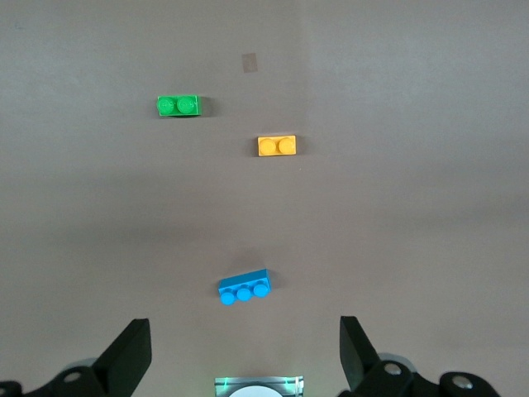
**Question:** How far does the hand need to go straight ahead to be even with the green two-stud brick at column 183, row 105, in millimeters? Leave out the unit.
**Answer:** 354

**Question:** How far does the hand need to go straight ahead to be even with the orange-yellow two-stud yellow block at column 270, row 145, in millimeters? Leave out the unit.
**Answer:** 376

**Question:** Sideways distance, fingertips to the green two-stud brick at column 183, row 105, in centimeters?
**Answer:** 12.2 left

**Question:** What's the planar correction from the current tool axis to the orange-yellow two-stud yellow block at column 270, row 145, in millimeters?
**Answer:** 16 right, 123 up

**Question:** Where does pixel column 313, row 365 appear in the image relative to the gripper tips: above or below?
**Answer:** below

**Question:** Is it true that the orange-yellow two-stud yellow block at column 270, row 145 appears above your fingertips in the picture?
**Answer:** yes

